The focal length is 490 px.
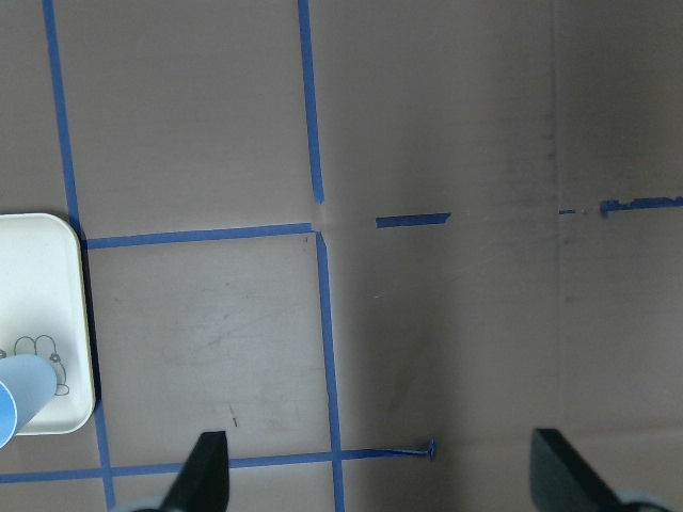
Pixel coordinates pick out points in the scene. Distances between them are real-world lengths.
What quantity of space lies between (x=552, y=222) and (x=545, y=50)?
6.54 inches

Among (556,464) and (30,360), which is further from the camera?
(30,360)

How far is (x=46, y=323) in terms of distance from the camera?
0.49 m

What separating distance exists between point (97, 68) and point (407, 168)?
0.31 metres

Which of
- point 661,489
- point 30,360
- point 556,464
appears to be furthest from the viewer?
point 661,489

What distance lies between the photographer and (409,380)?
1.668 ft

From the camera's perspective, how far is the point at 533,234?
49.4 centimetres

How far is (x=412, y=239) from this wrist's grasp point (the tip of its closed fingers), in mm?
345

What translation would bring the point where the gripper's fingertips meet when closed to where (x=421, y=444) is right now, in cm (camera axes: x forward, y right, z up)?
(35.6, 6.7, -13.9)

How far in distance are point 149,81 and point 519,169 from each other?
1.208ft

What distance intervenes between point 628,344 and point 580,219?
140 millimetres

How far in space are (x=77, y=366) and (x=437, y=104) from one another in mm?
444

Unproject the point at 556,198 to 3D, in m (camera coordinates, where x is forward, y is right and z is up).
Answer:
(0.491, 0.209, 0.056)

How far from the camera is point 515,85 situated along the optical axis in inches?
18.83

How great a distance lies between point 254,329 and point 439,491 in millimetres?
260

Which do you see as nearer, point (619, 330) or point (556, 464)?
point (556, 464)

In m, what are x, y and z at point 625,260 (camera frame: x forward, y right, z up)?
(0.498, 0.283, -0.005)

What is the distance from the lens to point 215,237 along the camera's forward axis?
490mm

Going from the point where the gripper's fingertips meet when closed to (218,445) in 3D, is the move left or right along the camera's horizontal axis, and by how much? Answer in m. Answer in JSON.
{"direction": "left", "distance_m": 0.047}

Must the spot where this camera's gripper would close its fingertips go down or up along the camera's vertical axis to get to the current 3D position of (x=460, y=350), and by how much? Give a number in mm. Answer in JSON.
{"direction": "down", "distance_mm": 39}

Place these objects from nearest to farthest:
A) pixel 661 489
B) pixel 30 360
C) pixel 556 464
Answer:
pixel 556 464, pixel 30 360, pixel 661 489

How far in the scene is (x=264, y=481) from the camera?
51.8 cm

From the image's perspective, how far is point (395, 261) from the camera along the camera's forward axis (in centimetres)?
49.5

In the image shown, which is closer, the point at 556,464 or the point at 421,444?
the point at 556,464

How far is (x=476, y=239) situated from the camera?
494mm

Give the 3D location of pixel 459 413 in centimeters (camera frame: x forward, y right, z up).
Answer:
(51.3, 11.8, -16.4)

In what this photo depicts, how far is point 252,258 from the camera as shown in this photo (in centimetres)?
49.3
